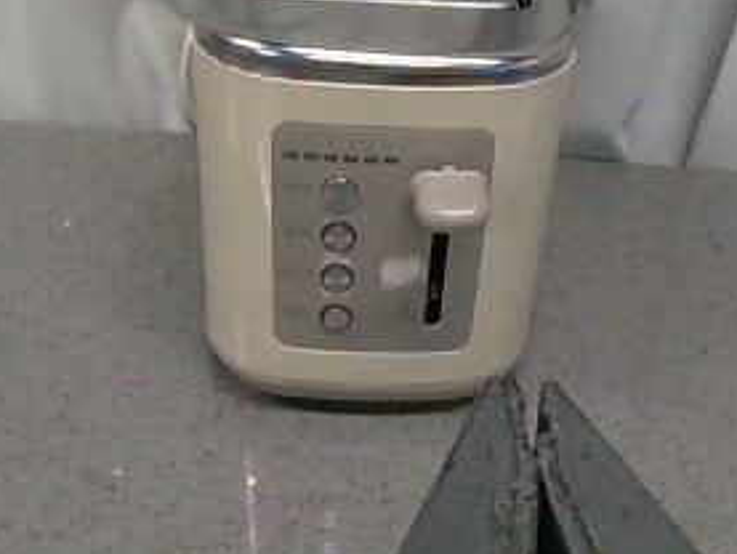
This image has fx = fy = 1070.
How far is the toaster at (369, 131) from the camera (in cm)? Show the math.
True span: about 14.1 cm
Opposite edges: (198, 131), (557, 131)
Span in the image = 557 - 198 = 359 px
Depth = focal length * true span / span in the image = 1070 * 14.1 / 359 = 42.0 cm
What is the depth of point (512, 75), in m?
0.396
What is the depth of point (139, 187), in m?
0.641
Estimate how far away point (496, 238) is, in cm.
43.3
